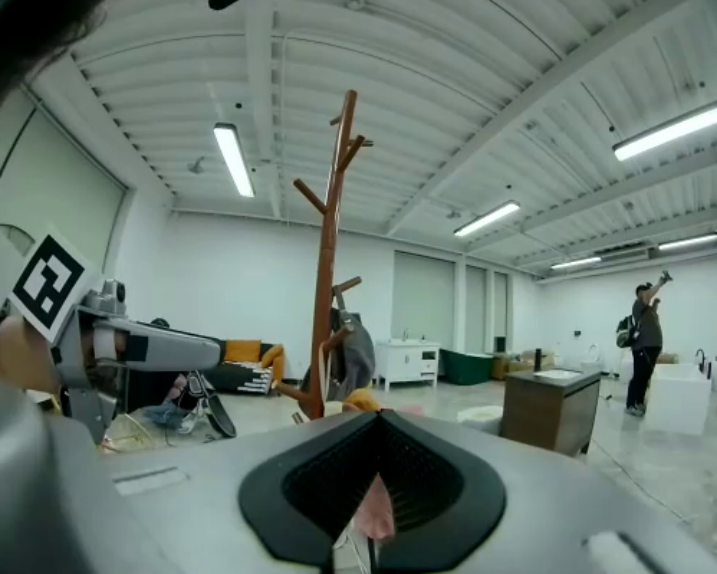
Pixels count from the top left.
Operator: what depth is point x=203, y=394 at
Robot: The depth is 1.45 m.
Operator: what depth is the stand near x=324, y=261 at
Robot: The depth is 0.44 m.
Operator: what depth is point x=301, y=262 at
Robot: The depth is 3.57 m.
